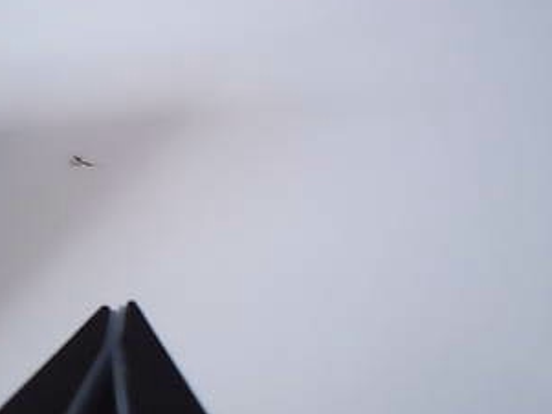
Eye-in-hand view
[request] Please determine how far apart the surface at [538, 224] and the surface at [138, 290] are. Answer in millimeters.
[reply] about 115 mm
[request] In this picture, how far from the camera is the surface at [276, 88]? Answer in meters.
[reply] about 0.309 m
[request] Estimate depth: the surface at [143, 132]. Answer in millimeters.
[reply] about 291 mm
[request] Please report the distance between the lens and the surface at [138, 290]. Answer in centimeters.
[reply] about 23.3 cm
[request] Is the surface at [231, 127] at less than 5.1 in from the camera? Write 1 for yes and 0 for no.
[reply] 0
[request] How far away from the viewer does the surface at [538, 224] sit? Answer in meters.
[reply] about 0.251 m
